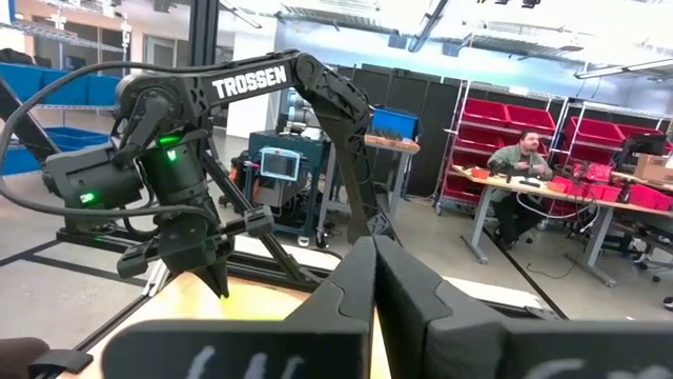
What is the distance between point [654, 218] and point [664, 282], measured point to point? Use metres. 0.666 metres
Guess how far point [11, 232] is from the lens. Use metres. 1.945 metres
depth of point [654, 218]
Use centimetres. 278.3 centimetres
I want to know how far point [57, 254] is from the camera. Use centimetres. 181.1 centimetres
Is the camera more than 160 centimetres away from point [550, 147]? yes
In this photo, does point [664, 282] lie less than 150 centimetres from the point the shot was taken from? no
